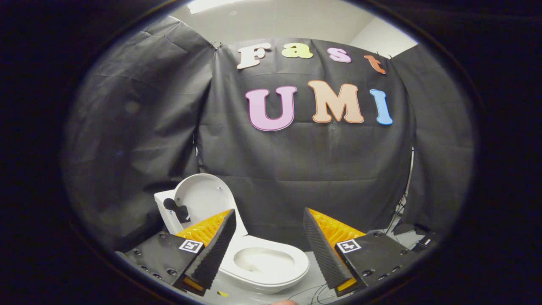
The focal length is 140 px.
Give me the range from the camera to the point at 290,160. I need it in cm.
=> Roughly 75.0 cm
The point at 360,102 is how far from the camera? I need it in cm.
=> Roughly 67.2 cm
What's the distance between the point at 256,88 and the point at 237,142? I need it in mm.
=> Roughly 402 mm
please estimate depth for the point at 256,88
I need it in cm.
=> Roughly 74.6 cm
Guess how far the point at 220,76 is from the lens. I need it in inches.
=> Roughly 30.6 in
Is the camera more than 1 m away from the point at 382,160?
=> Nope
